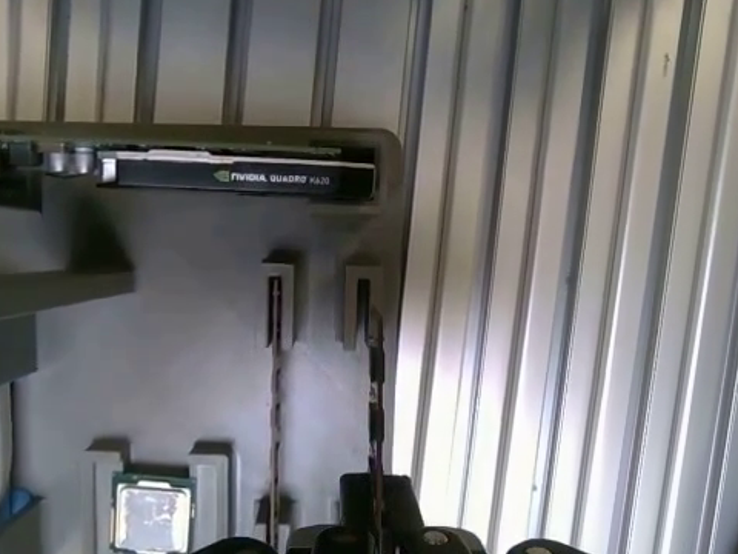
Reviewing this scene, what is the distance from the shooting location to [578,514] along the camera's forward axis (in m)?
0.290

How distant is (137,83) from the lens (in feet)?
0.862

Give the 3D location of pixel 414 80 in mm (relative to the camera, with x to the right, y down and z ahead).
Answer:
(19, -85, 270)

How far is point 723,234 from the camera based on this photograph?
0.934 ft

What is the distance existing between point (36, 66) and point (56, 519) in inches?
7.99

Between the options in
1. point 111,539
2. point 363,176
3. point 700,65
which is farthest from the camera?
point 700,65

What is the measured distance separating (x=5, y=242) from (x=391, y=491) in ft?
0.689

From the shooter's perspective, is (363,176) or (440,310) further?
(440,310)

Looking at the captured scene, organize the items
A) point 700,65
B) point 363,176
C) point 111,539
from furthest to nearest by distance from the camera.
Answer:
point 700,65, point 111,539, point 363,176

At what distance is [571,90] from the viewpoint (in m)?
0.275

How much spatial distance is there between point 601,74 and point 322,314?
0.530 ft

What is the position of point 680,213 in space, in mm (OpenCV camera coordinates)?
(140, -28, 282)

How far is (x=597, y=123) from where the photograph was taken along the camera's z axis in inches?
10.89

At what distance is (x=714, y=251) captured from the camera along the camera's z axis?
0.285m

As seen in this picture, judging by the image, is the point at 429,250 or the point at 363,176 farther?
the point at 429,250

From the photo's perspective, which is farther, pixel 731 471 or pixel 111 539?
pixel 731 471

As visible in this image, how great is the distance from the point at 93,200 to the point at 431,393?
173 millimetres

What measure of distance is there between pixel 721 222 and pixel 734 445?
10.6 centimetres

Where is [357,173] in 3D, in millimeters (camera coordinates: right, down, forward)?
(-4, -33, 197)

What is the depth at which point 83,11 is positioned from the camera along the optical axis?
0.260 meters

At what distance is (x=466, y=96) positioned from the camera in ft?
0.891

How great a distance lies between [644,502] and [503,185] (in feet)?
0.544

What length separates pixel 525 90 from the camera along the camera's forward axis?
273 mm
